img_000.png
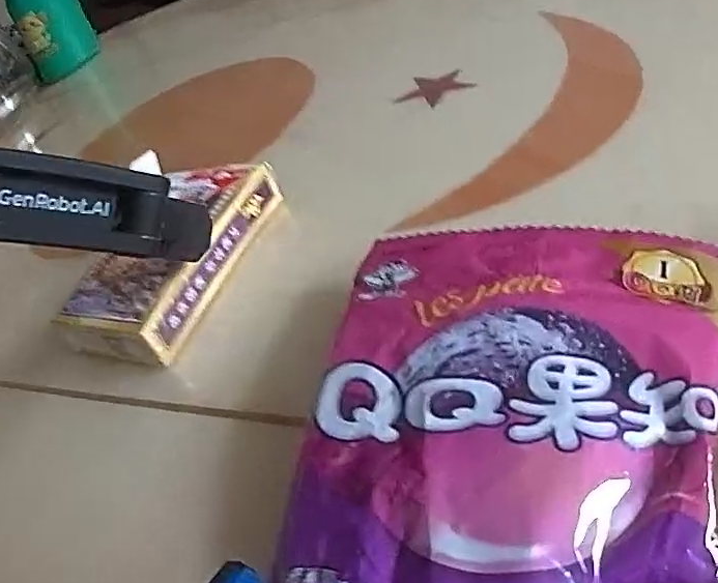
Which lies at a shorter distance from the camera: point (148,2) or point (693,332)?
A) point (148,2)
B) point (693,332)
B
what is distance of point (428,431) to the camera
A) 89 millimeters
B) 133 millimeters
B
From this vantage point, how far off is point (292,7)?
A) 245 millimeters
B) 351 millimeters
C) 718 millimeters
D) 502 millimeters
D
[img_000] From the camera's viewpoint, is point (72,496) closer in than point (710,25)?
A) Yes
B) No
A
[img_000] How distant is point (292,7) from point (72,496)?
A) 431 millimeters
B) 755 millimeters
A
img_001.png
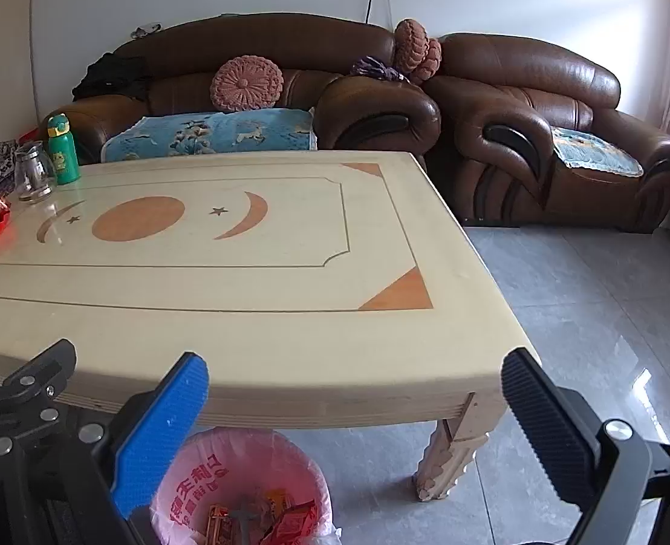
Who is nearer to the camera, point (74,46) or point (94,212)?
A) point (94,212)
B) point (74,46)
A
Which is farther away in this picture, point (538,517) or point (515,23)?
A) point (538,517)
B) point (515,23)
B
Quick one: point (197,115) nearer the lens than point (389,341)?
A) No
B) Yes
A
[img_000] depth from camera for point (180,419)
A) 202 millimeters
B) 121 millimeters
A
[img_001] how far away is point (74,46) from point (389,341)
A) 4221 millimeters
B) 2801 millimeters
B
